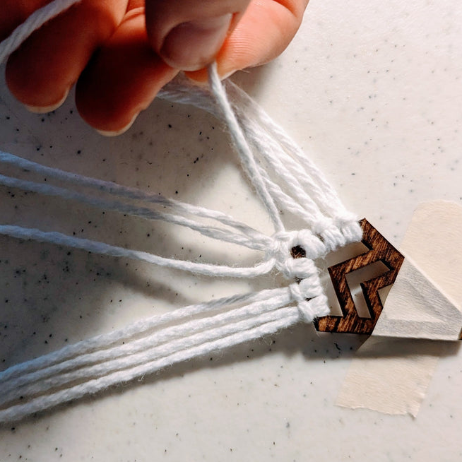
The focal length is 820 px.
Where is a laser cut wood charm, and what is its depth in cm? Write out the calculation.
Pixel: (369, 286)
Opposite edges: (339, 333), (383, 237)
Size in pixels = √((383 − 339)² + (333 − 237)²) = 106 px
Physical size ≈ 2.8 cm
Distance = focal length × physical size / size in pixels = 820 × 2.8 / 106 = 21.7 cm
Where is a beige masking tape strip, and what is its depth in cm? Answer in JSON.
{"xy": [453, 275], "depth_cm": 22.2}
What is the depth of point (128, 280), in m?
0.220
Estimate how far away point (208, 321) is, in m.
0.216
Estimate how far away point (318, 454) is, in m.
0.215
